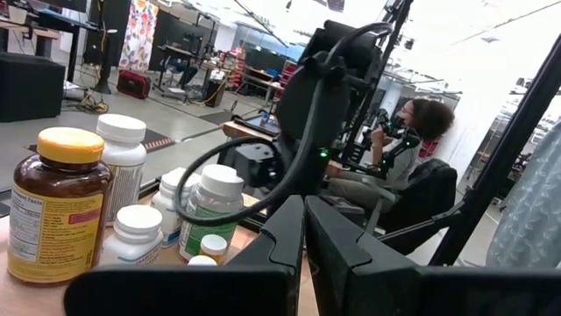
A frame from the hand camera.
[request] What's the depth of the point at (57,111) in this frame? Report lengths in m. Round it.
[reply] 3.1 meters
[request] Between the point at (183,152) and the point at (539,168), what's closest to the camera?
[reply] The point at (539,168)
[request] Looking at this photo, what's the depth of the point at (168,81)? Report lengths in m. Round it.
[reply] 5.8 meters
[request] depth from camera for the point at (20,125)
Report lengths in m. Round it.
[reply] 2.7 meters
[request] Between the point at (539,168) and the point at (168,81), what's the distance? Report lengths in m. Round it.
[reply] 5.9 meters
